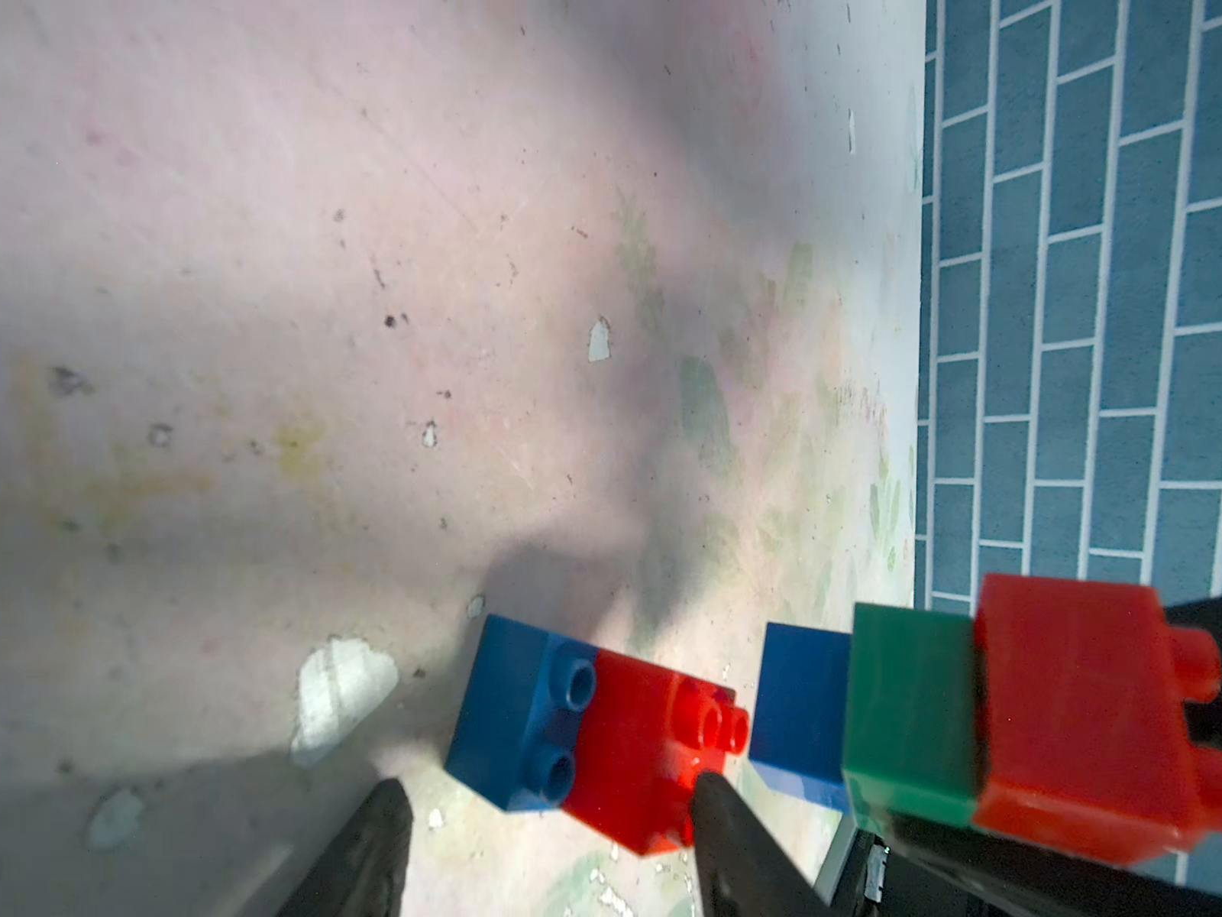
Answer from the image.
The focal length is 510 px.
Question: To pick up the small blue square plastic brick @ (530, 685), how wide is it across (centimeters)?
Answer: 2.2 cm.

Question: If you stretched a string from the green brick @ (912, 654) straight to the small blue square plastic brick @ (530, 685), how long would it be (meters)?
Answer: 0.071 m.

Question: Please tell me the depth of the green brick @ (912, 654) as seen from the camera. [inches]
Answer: 3.7 in.

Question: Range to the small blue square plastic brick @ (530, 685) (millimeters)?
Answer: 90 mm.

